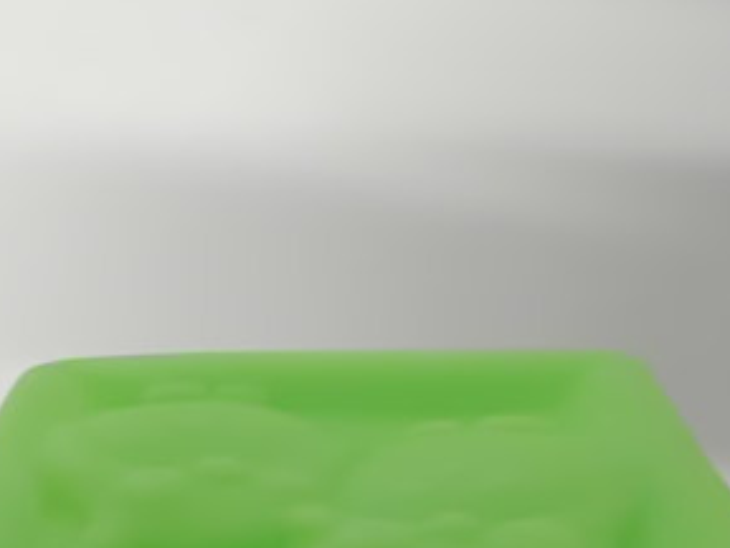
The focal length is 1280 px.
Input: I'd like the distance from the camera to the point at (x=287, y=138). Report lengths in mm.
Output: Somewhere near 229 millimetres.
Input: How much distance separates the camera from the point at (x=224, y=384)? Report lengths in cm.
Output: Somewhere near 10.0 centimetres.
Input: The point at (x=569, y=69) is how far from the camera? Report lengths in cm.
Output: Around 22.7 centimetres.
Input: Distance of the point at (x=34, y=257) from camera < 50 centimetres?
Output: Yes
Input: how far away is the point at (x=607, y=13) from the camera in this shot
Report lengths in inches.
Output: Approximately 8.9 inches.
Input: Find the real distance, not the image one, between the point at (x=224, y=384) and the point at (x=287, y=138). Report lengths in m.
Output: They're about 0.133 metres apart.
